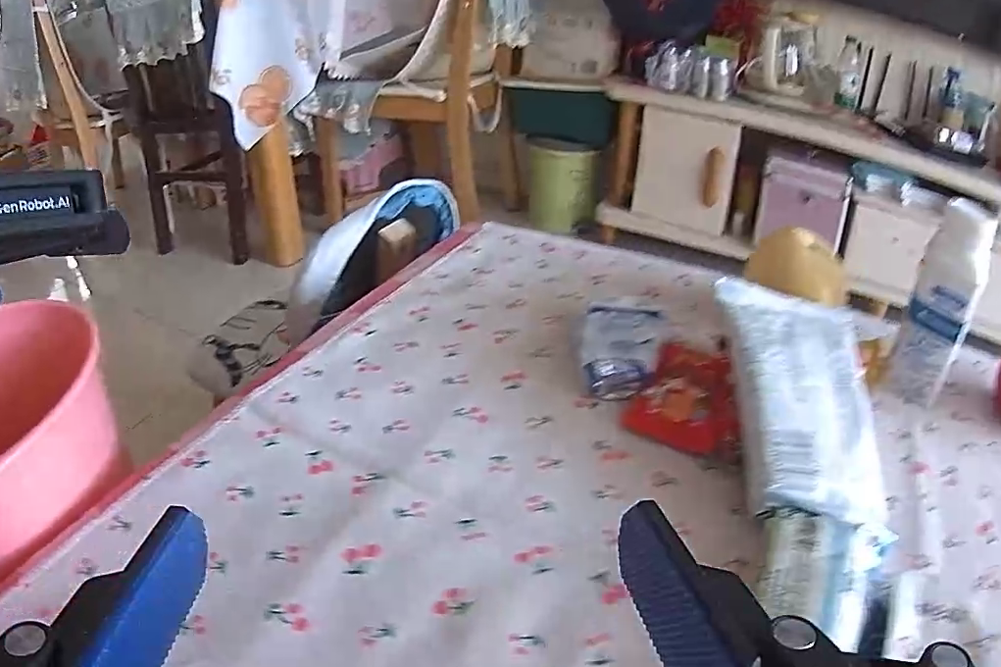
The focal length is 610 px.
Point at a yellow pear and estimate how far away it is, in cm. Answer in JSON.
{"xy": [795, 269], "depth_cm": 34.3}
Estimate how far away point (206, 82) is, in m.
1.319
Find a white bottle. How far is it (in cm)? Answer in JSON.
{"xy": [937, 313], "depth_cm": 28.0}
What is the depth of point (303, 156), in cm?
167.5
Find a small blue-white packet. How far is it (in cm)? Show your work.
Pixel: (619, 347)
Edge pixels: (578, 345), (656, 354)
Apparent size = √((656 - 578)² + (354 - 345)²) = 79 px
Real size ≈ 4.7 cm
Distance = focal length × real size / apparent size = 610 × 4.7 / 79 = 36.3 cm
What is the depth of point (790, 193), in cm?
114.7
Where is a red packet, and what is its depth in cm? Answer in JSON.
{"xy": [682, 391], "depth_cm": 30.9}
